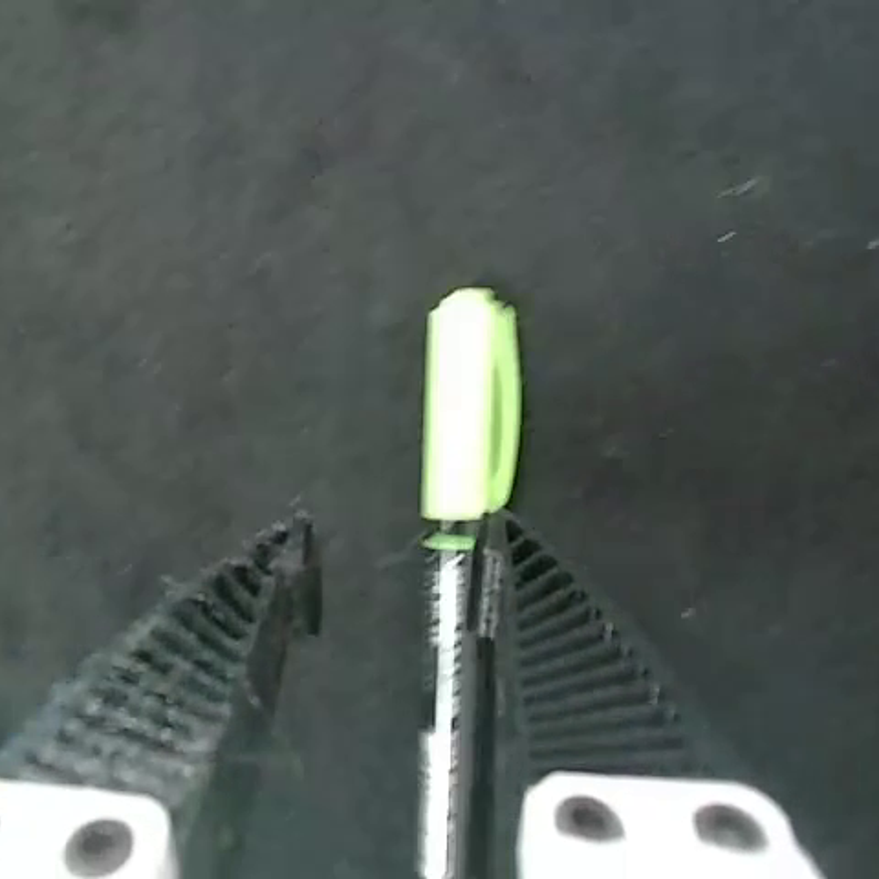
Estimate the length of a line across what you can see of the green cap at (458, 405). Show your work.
True span ≈ 1.9 cm
Edge pixels: (423, 404), (520, 407)
Apparent span = √((520 - 423)² + (407 - 404)²) = 97 px
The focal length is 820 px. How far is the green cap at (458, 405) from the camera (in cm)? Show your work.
Depth = focal length × true span / apparent span = 820 × 1.9 / 97 = 16.1 cm
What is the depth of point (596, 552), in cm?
15.6
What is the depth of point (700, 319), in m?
0.15
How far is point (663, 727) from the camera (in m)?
0.09
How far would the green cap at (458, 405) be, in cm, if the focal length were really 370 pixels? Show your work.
Depth = focal length × true span / apparent span = 370 × 1.9 / 97 = 7.2 cm
